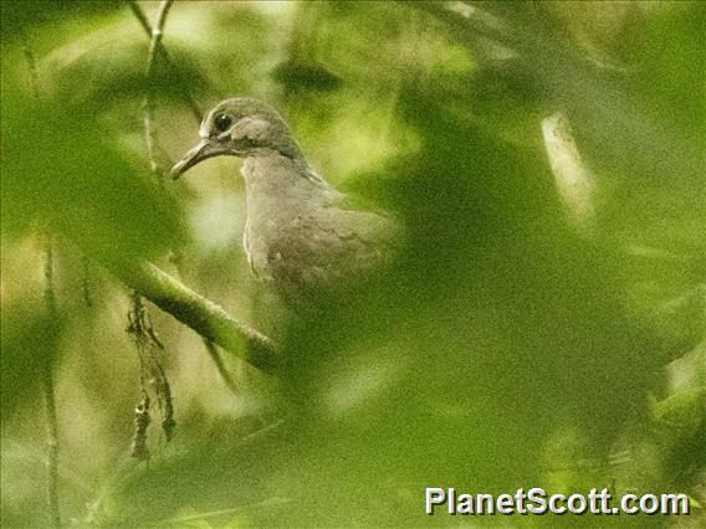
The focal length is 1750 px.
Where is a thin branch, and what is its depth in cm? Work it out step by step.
Position in the image: (200, 314)
Edge pixels: (116, 265), (280, 364)
Size in pixels = √((280 − 116)² + (364 − 265)²) = 192 px
Real size ≈ 8.0 cm
Distance = focal length × real size ÷ size in pixels = 1750 × 8.0 ÷ 192 = 72.9 cm
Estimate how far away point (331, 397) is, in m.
0.533
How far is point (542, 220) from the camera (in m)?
0.523
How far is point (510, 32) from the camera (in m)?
0.566
